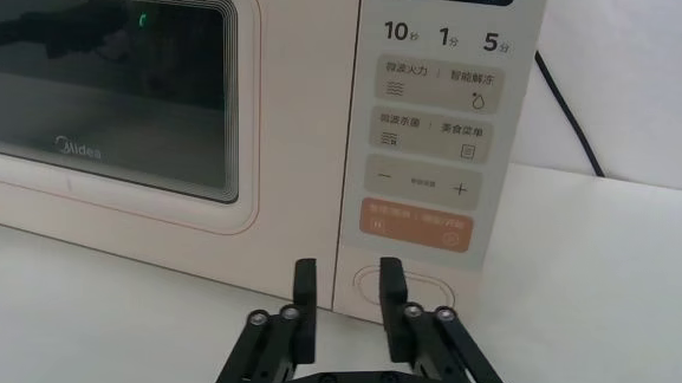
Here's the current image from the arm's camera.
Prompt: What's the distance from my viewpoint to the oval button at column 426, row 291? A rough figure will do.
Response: About 10 inches

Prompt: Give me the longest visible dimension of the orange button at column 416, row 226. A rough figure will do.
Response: About 2 inches

